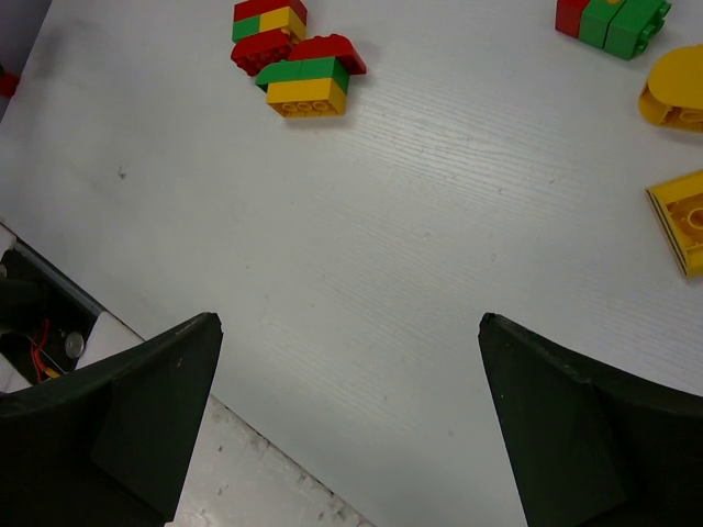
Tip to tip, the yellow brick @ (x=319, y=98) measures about 6.9 cm.
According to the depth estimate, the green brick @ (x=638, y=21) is 27.1 cm from the camera.
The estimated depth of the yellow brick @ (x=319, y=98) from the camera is 36.1 cm.
